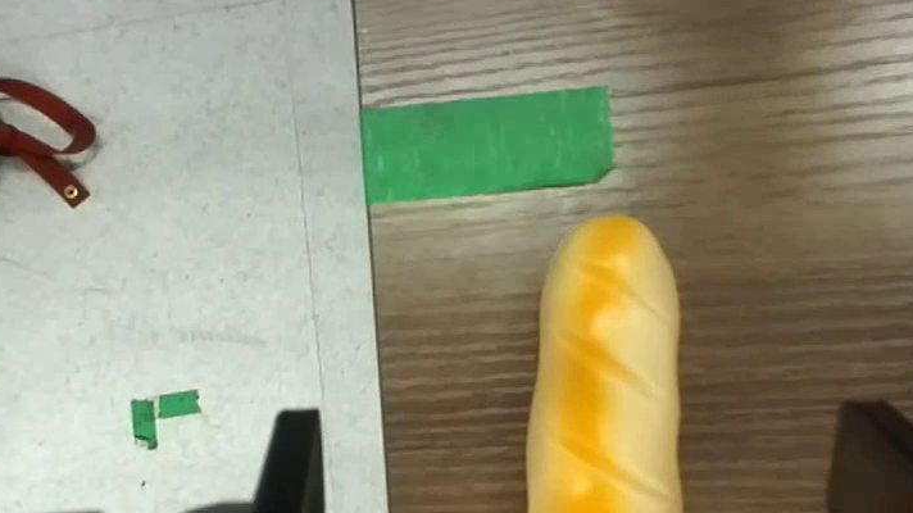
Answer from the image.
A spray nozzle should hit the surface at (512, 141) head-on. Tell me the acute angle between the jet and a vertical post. 1°
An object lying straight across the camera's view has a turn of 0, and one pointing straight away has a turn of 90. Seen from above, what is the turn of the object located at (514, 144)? 4°
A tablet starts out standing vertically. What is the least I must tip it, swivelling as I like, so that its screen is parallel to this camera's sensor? 81°
